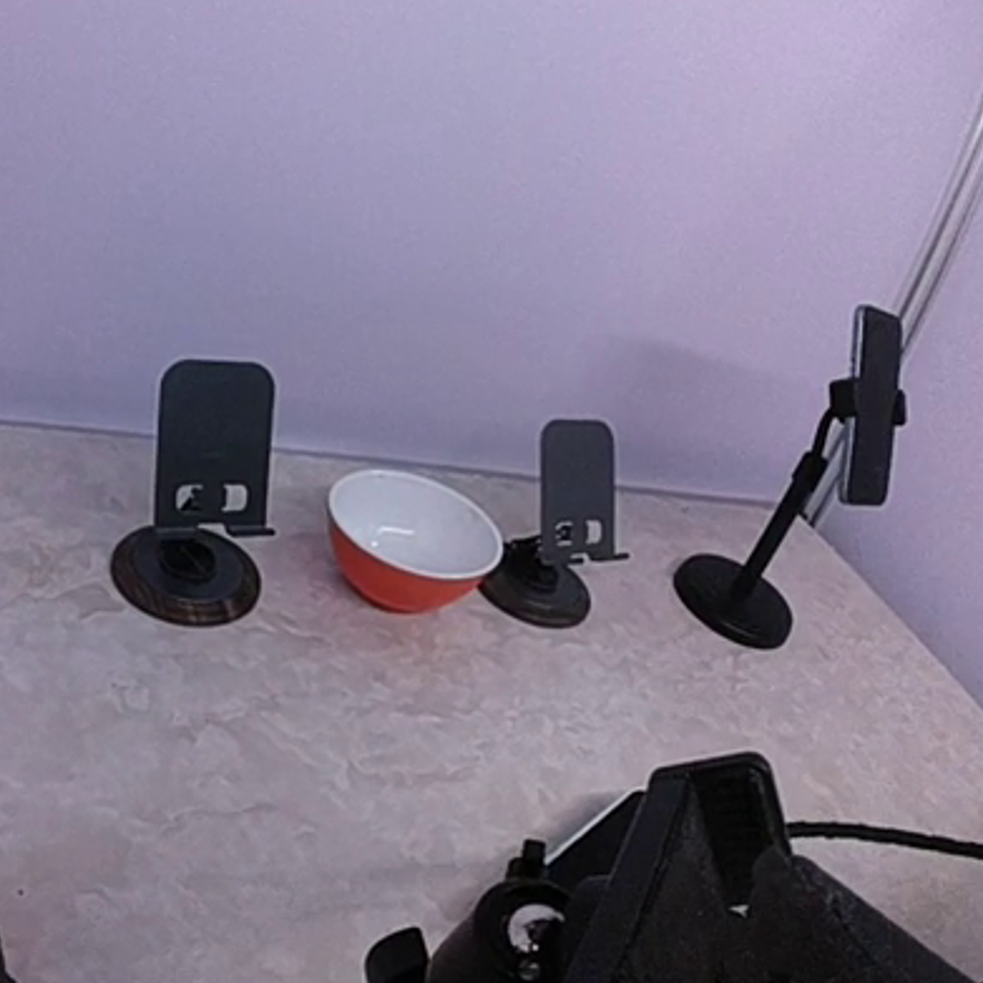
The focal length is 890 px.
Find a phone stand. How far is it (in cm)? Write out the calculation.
Pixel: (187, 574)
Edges: (175, 621), (231, 363)
Size in pixels = √((231 − 175)² + (621 − 363)²) = 264 px
Real size ≈ 15.2 cm
Depth = focal length × real size / size in pixels = 890 × 15.2 / 264 = 51.2 cm
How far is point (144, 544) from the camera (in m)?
0.540
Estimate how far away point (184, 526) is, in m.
0.495
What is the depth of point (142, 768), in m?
0.407
